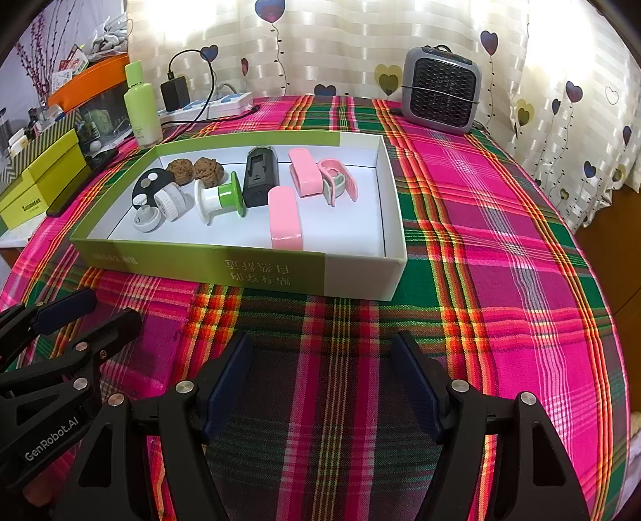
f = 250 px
Input: Camera distance of the surface at (156, 294)?
A. 7 centimeters
B. 14 centimeters
Output: B. 14 centimeters
Input: Camera distance of the surface at (142, 299)?
A. 14 centimeters
B. 8 centimeters
Output: A. 14 centimeters
Input: Camera distance of the surface at (218, 240)?
A. 10 centimeters
B. 48 centimeters
C. 17 centimeters
D. 28 centimeters
Output: C. 17 centimeters
Input: Camera distance of the surface at (304, 150)?
A. 38 centimeters
B. 20 centimeters
Output: B. 20 centimeters
Input: Camera distance of the surface at (494, 446)?
A. 4 centimeters
B. 2 centimeters
C. 8 centimeters
Output: C. 8 centimeters
Input: Camera distance of the surface at (124, 317)?
A. 35 centimeters
B. 6 centimeters
C. 11 centimeters
D. 19 centimeters
Output: C. 11 centimeters
Input: What's the length of the vector from the surface at (358, 148) to the surface at (156, 294)?
A. 37 centimeters
B. 20 centimeters
Output: B. 20 centimeters
